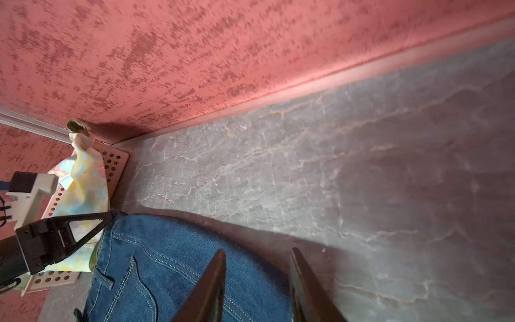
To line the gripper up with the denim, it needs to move 14.0 centimeters to the left.
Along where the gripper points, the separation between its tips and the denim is 11.6 centimeters.
